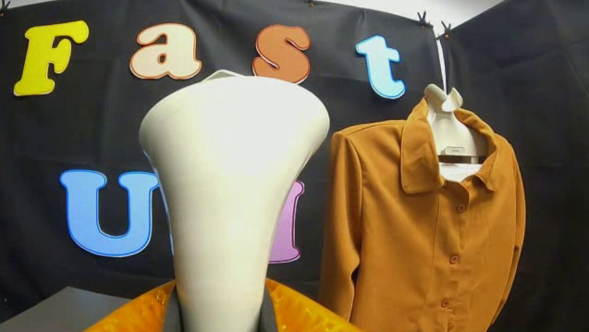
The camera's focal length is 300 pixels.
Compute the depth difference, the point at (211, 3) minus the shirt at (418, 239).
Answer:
Roughly 0.491 m farther from the camera.
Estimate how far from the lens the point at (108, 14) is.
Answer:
Roughly 0.810 m from the viewpoint.
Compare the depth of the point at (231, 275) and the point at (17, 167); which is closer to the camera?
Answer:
The point at (231, 275) is closer.
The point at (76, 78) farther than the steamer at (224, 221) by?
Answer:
Depth difference is 0.662 m.
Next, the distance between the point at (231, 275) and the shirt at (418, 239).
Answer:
About 0.411 m.
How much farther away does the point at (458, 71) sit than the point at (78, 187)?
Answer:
Roughly 0.390 m.
